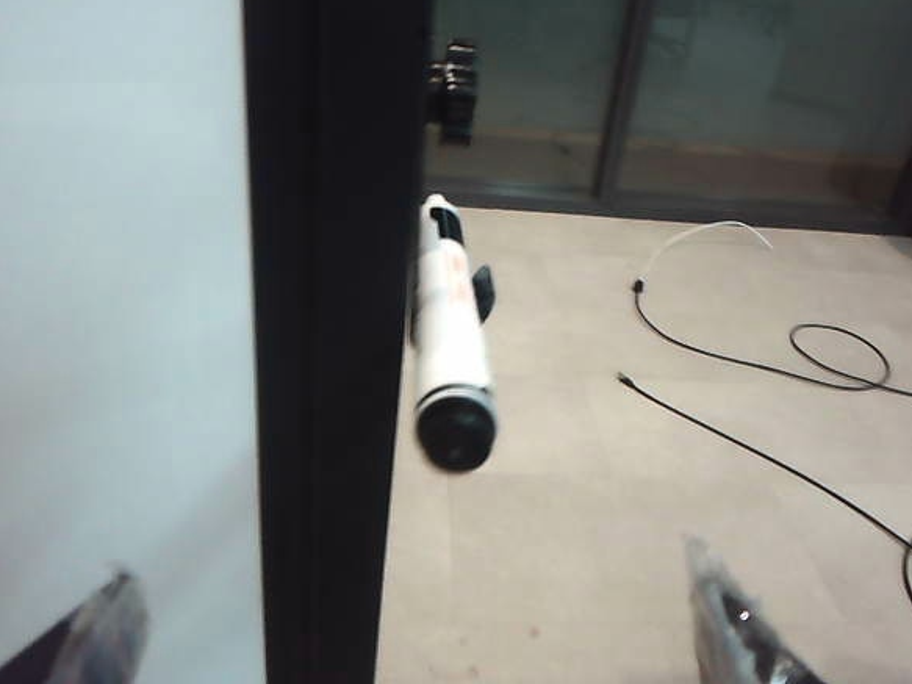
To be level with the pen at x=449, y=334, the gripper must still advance 7 cm.
